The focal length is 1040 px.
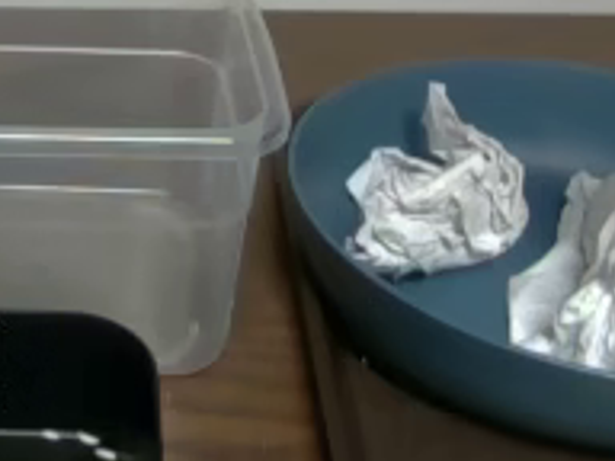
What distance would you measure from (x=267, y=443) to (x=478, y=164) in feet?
0.463

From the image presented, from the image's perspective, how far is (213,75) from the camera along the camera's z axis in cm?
39.9

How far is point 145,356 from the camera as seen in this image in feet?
0.980

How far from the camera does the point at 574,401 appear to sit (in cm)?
32.3

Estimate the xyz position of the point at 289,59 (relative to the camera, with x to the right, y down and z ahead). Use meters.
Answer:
(-0.011, -0.092, 0.568)

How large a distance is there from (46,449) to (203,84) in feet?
0.523

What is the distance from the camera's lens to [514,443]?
0.348 metres

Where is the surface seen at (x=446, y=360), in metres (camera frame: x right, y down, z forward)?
(0.039, 0.038, 0.332)

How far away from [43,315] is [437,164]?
20.0cm

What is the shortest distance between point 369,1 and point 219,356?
32.7 centimetres

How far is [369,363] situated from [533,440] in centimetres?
5.5

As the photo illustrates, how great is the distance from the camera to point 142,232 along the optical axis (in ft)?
1.013

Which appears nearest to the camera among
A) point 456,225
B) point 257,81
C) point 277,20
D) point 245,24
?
point 257,81

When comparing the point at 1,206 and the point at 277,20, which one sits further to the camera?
the point at 277,20

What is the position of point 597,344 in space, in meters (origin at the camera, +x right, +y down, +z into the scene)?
(0.087, 0.035, 0.358)

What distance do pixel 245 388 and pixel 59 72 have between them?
14.6cm

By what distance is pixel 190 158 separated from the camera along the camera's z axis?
29.1cm

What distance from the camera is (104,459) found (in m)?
0.314

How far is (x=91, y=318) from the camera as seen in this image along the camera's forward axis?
0.983ft

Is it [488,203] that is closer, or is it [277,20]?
[488,203]

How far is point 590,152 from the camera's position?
1.541ft

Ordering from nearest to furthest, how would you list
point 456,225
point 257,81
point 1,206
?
point 1,206 → point 257,81 → point 456,225

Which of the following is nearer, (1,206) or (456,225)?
(1,206)
